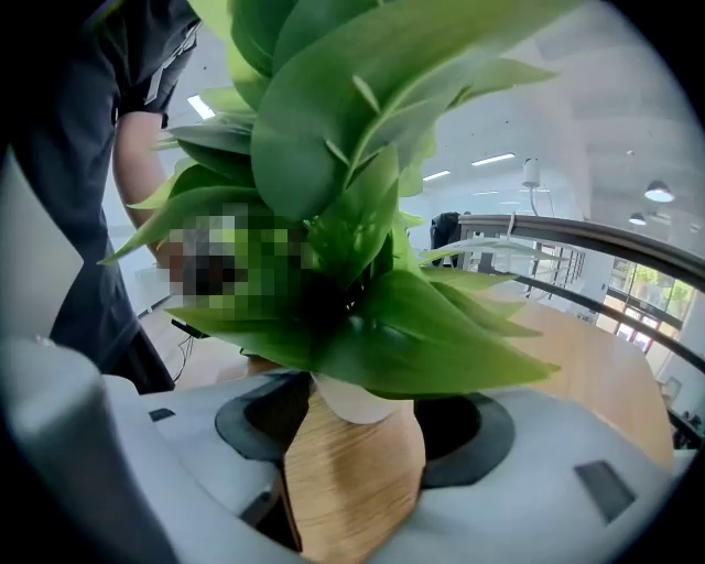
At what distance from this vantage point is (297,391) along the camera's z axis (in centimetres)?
8.5

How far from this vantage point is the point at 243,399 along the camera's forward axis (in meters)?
0.053

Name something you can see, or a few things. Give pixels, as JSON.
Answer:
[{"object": "small white pot", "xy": [356, 398]}]

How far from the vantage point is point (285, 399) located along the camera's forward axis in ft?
0.231

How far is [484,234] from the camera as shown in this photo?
0.633 meters

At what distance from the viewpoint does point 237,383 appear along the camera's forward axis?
0.063m

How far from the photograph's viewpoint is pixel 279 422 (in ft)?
0.207
